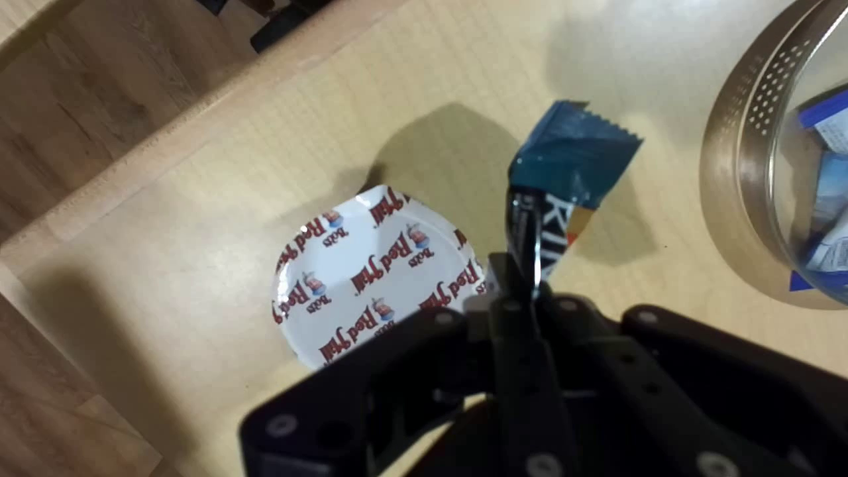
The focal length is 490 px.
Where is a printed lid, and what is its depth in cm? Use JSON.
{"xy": [378, 262], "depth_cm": 21.6}
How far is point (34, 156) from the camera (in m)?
1.03
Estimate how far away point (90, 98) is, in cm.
100.1
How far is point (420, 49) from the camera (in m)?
0.27
